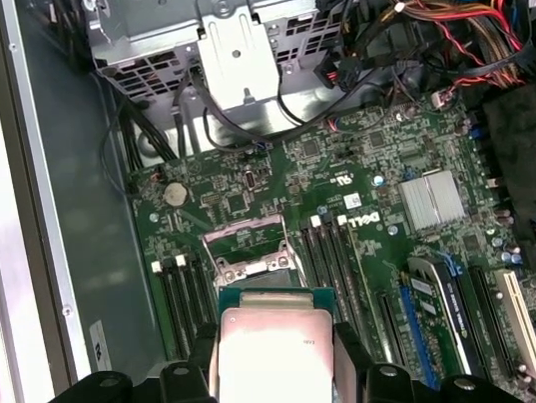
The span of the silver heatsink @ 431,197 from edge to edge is 46 millimetres.
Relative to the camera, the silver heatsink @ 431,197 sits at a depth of 332 millimetres.
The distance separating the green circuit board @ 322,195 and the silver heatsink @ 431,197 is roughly 91 millimetres.
